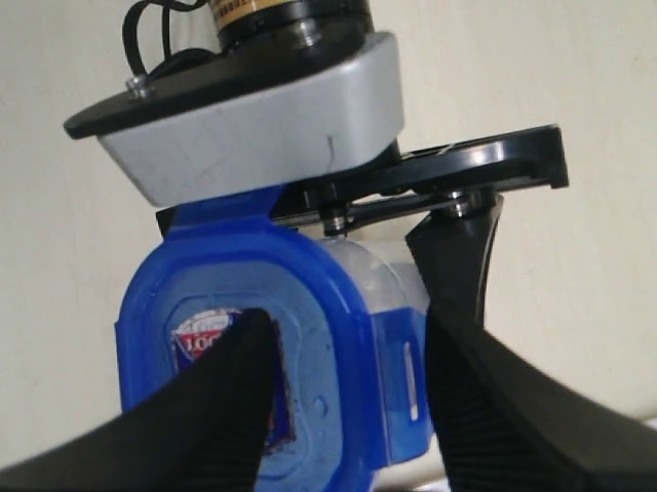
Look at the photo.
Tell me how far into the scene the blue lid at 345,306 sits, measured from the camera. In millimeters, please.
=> Approx. 113mm
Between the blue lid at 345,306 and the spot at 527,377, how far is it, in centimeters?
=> Approx. 4.2cm
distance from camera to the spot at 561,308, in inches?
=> Approx. 10.9in
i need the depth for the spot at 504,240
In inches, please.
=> Approx. 10.9in
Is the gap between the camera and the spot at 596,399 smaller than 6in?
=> Nope
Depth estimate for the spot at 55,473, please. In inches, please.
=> Approx. 2.1in
